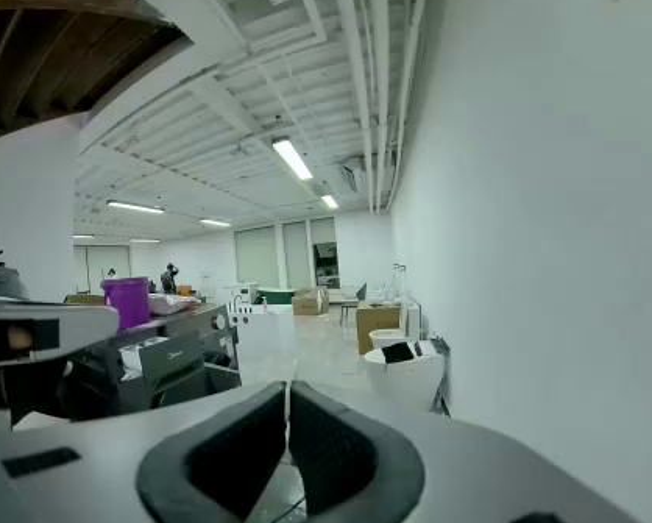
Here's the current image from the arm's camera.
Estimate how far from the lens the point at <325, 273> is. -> ~557 cm.
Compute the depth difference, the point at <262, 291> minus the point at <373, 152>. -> ~290 cm.
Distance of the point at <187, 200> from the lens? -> ~407 cm.
